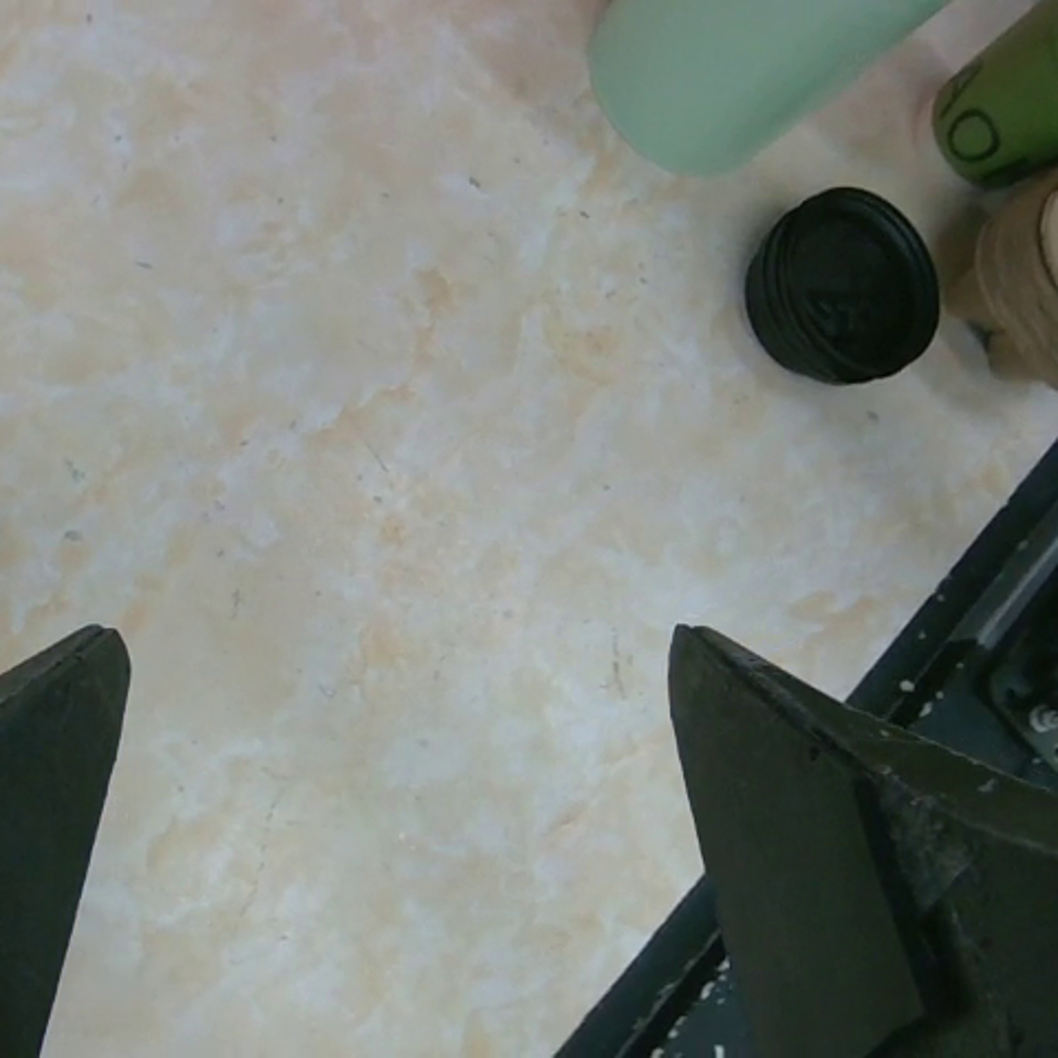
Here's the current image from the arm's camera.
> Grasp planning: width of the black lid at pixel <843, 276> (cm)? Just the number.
9.4
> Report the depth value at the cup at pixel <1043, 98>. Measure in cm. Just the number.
44.9
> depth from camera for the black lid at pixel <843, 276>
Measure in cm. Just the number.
46.4
